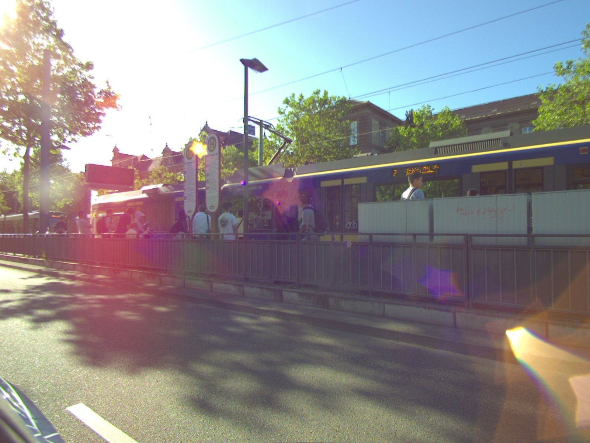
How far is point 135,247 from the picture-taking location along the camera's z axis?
1003 cm

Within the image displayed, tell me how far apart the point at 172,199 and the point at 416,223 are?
503 inches

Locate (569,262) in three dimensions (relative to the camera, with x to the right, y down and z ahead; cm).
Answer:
(301, 43, 388)

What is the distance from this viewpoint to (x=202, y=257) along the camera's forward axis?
8.20m

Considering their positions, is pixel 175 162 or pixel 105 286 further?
pixel 175 162

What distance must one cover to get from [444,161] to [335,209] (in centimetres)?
488

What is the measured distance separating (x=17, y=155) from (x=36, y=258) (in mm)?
8097

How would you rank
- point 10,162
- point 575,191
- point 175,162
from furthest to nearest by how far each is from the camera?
point 175,162 → point 10,162 → point 575,191

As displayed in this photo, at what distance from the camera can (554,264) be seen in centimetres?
402

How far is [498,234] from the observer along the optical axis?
4.36m

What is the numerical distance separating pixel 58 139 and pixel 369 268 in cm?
2057

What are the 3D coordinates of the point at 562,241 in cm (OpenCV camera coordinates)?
(303, 23, 402)

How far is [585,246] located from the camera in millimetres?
3816

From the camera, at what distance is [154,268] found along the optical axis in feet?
31.0

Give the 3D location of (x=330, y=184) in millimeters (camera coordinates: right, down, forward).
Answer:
(1033, -1017, 10490)

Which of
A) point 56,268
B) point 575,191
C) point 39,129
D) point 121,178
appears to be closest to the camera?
point 575,191

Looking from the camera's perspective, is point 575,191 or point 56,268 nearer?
point 575,191

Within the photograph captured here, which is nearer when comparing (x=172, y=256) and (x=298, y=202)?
(x=298, y=202)

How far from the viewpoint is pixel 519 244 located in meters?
4.26

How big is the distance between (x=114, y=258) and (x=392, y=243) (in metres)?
8.86

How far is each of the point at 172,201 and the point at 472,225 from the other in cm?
1345

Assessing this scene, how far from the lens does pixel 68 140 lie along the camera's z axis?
20.8m

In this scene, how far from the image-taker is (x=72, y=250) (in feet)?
42.3
